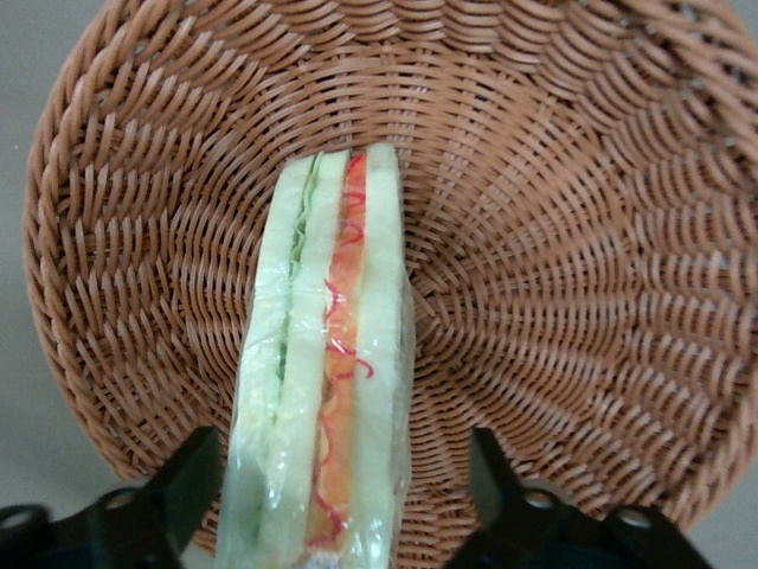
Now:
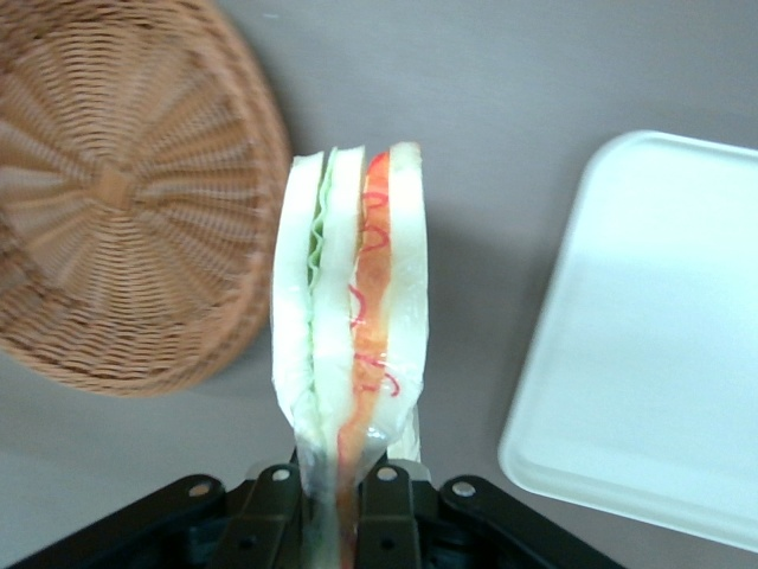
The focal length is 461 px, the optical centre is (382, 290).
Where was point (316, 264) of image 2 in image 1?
moved
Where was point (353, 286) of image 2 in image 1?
moved
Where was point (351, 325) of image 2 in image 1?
moved
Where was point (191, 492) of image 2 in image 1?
on the gripper
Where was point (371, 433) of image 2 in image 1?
moved
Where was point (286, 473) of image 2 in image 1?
on the gripper
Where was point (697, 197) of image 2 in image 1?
out of view
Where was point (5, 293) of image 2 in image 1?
[154, 397]
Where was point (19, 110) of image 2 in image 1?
[277, 140]
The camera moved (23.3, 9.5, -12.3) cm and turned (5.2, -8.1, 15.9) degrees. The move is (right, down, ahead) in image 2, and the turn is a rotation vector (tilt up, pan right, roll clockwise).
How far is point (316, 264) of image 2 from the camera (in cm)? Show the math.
In image 1: it moved, so can't triangulate
Depth by eye ≈ 14.5 cm
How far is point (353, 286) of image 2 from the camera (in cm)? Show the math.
In image 1: it moved, so can't triangulate
Depth by eye ≈ 13.8 cm
